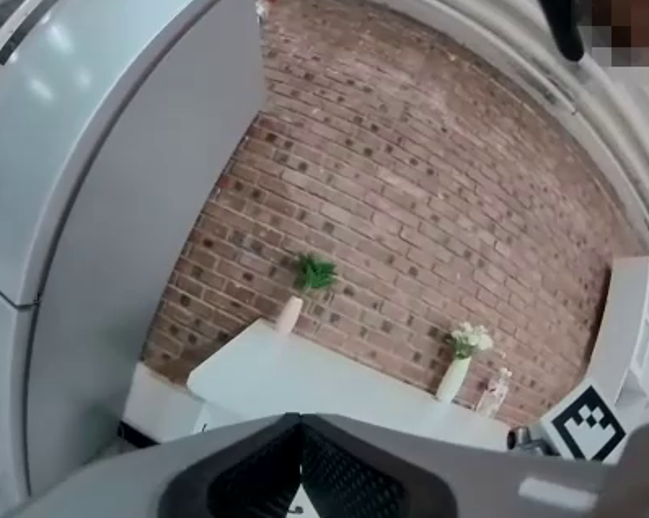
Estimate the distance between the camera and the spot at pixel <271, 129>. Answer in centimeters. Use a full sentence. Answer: From the lens, the spot at pixel <271, 129> is about 92.0 cm away.
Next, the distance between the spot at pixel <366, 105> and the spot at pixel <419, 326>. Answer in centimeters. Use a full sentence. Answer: The spot at pixel <366, 105> and the spot at pixel <419, 326> are 93.6 cm apart.
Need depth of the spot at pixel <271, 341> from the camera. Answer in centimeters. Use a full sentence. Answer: The picture puts the spot at pixel <271, 341> at a depth of 61.0 cm.
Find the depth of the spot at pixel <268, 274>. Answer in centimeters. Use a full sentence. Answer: From the viewpoint of this photo, the spot at pixel <268, 274> is 86.1 cm away.
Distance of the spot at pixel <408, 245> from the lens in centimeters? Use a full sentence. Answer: Seen from the camera, the spot at pixel <408, 245> lies at a depth of 94.3 cm.
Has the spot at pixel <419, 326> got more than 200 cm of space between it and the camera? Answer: no
